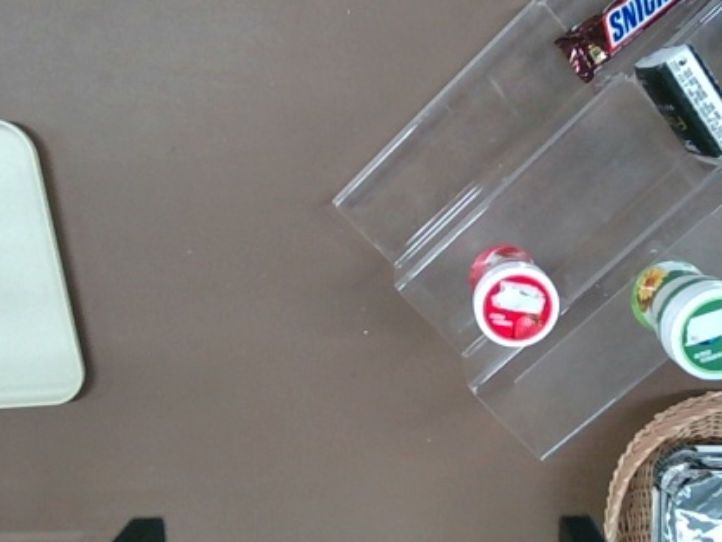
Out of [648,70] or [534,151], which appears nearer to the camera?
[648,70]

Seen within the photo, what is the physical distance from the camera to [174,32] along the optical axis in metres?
0.56

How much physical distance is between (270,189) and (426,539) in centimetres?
36.2

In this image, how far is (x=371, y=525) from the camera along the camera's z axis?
657mm

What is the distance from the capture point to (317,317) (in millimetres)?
610

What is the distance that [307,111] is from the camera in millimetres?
568

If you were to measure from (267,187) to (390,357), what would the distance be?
0.18 metres

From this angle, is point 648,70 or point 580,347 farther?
point 580,347

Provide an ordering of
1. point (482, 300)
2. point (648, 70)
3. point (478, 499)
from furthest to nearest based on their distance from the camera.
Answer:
point (478, 499) → point (648, 70) → point (482, 300)

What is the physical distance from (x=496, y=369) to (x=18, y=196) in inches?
16.82

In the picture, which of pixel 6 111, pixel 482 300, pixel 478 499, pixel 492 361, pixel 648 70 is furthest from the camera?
pixel 478 499

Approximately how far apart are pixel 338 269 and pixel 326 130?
4.64 inches

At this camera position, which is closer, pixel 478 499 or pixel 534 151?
pixel 534 151

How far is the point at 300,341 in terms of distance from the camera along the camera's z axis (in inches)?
24.30

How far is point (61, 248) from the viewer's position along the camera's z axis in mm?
619

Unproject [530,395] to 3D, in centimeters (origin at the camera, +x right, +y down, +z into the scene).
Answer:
(14.7, 10.8, 58.3)

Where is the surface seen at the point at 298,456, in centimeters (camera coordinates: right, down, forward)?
(-5.8, 17.4, 64.6)

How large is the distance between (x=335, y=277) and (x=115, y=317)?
0.20m

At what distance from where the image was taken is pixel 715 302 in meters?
0.35

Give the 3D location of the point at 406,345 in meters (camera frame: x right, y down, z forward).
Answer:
(0.040, 0.066, 0.610)

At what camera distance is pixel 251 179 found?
1.924 feet

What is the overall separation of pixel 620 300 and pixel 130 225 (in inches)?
16.60

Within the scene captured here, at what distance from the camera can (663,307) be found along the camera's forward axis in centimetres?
38.5
